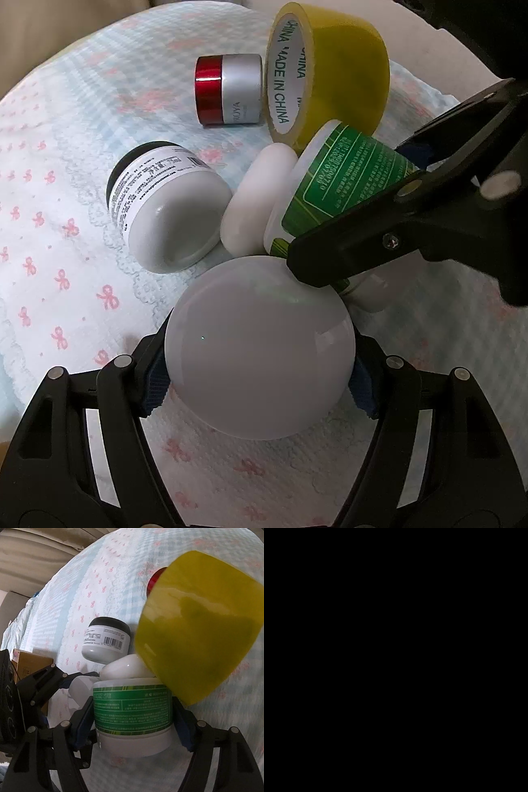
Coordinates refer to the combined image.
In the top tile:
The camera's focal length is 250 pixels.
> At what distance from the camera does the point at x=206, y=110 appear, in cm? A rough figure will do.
It's roughly 14 cm from the lens.
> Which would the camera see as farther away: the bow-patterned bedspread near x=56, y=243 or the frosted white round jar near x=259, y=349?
The bow-patterned bedspread.
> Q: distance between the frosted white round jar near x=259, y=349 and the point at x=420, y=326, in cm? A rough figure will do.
My estimate is 10 cm.
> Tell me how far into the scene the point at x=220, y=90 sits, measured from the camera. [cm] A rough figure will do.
13 cm or so.
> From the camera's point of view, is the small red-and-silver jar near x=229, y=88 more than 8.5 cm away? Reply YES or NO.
YES
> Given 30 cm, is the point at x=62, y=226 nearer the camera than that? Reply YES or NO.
YES
